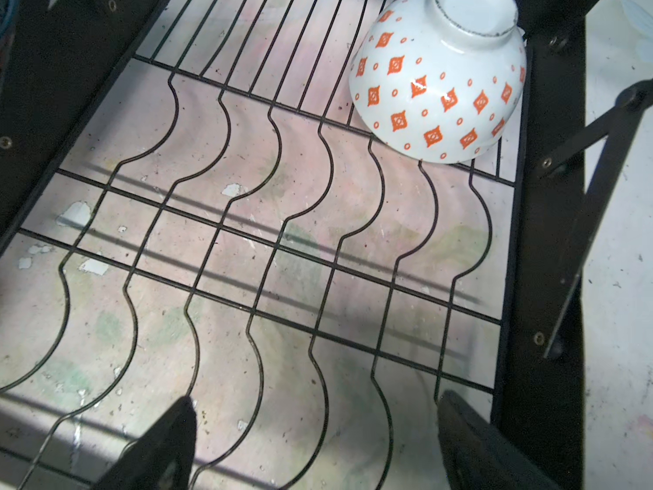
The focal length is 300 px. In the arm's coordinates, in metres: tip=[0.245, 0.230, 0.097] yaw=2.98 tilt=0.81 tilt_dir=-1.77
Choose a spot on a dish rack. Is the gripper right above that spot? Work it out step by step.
Dish rack: at (182, 235)
Where the gripper would land: (303, 383)
Gap right in the image ≈ -0.080 m
Gap up in the image ≈ 0.082 m
Image right, in the arm's axes = (cos(yaw), sin(yaw)) = (cos(2.98), sin(2.98)) = (-0.987, 0.161)
Image up, in the arm's axes = (-sin(yaw), cos(yaw)) = (-0.161, -0.987)
Move = gap right × image right + gap up × image up = -0.080 × (-0.987, 0.161) + 0.082 × (-0.161, -0.987) = (0.066, -0.094) m
Target = tip + move = (0.245, 0.230) + (0.066, -0.094) = (0.311, 0.136) m
Length of the move = √(0.066² + (-0.094)²) = 0.115 m
Lined up (within 0.02 m)? 0.115 ≥ 0.02, so no
